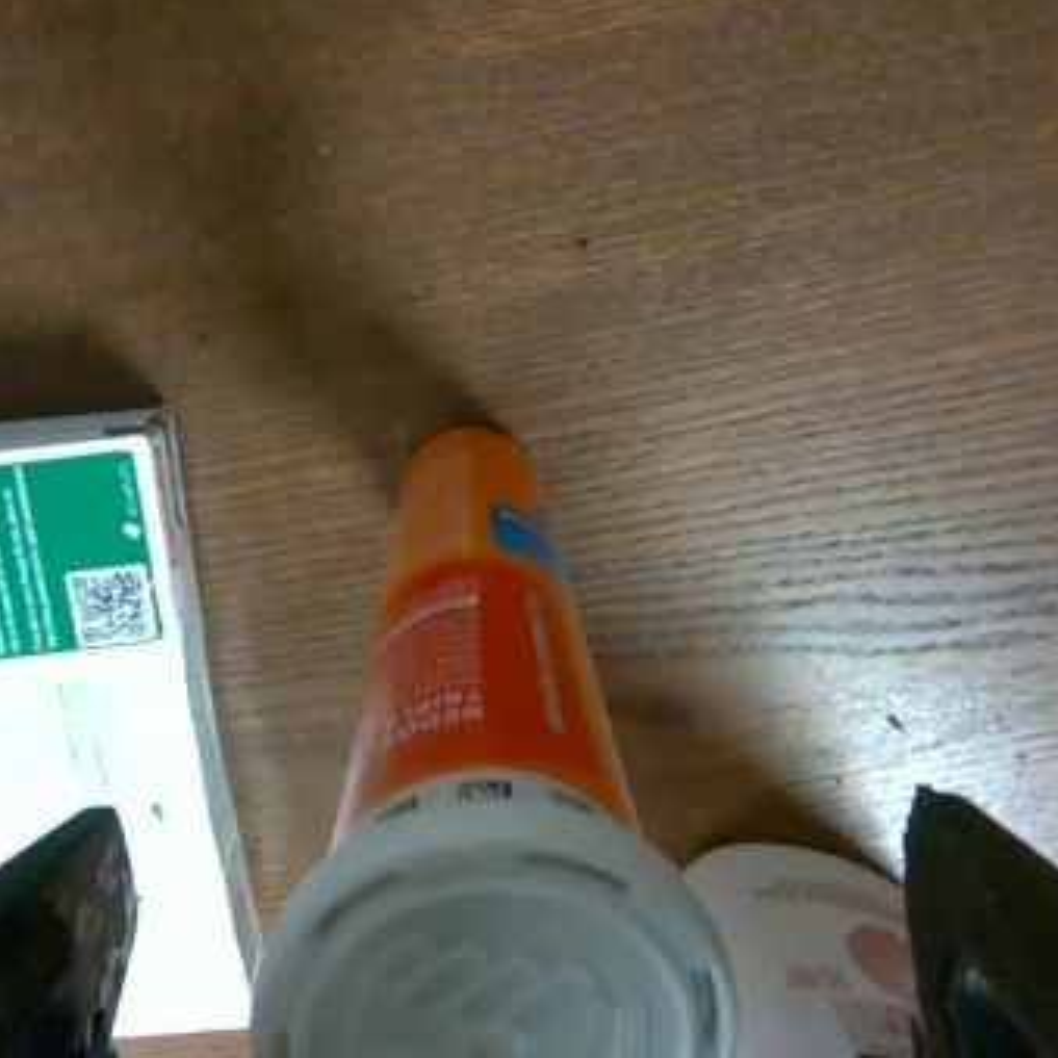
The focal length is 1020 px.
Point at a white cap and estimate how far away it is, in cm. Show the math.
Position in the image: (497, 934)
Opposite edges: (282, 930), (713, 930)
Size in pixels = 713 - 282 = 431 px
Physical size ~ 2.9 cm
Depth = focal length * physical size / size in pixels = 1020 * 2.9 / 431 = 6.9 cm
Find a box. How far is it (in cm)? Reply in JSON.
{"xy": [26, 516], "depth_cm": 17.0}
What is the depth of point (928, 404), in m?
0.20
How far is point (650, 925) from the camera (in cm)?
6.7
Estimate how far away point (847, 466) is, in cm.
20.0
